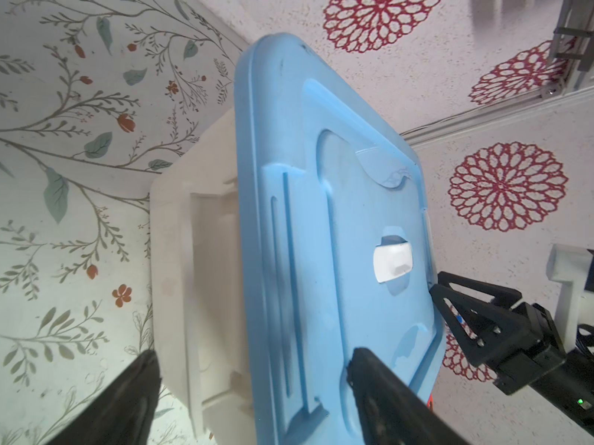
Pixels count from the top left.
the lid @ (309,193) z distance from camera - 12.4 centimeters
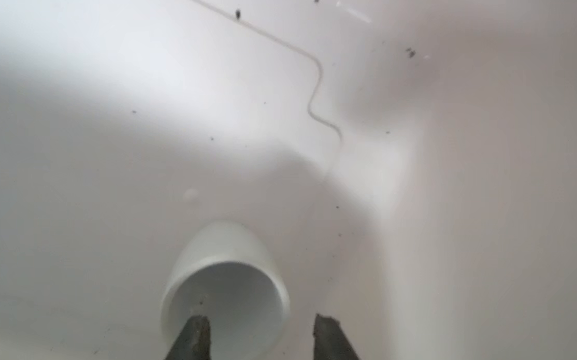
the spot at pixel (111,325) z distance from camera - 16.2 centimeters
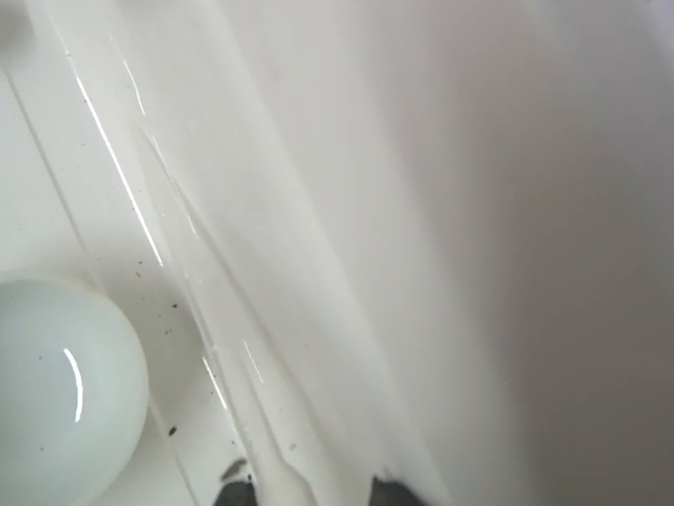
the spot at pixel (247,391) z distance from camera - 12.4 centimeters
